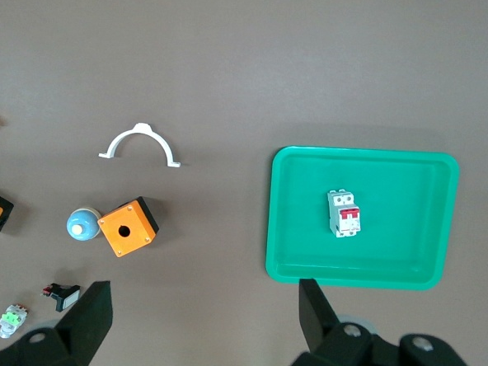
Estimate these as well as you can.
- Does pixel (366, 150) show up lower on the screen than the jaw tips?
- no
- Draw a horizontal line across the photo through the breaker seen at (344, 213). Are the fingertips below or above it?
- below
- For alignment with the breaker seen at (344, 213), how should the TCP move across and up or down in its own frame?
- 0.215 m to the right; 0.058 m down
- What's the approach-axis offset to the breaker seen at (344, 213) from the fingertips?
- 0.372 m
